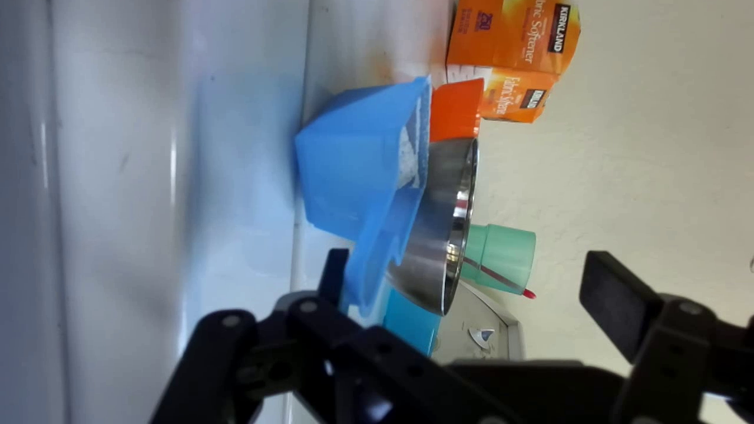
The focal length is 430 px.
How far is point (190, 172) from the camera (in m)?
0.121
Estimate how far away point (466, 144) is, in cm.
26.3
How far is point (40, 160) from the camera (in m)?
0.121
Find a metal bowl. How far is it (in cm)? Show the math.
Location: (425, 275)
Endpoints: (414, 302), (469, 138)
Size in pixels = √((469 - 414)² + (302 - 138)²) = 173 px
True size ≈ 10.6 cm
Depth = focal length × true size / size in pixels = 430 × 10.6 / 173 = 26.3 cm
